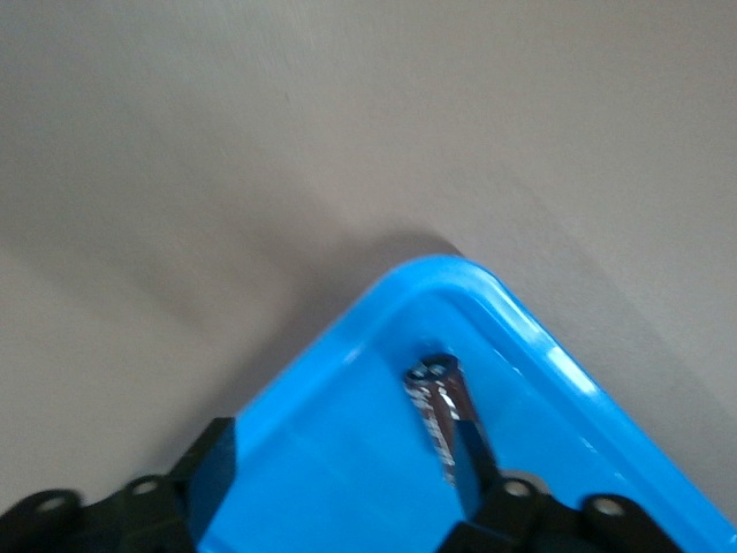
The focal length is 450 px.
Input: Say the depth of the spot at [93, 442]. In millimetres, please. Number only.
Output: 242
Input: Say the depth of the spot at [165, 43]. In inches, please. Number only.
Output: 8
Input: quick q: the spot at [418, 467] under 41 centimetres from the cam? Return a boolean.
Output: true
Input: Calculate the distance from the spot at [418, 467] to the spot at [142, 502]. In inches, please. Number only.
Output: 7
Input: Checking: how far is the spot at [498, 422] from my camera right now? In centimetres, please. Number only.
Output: 24
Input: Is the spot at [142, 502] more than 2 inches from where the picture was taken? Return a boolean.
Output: true
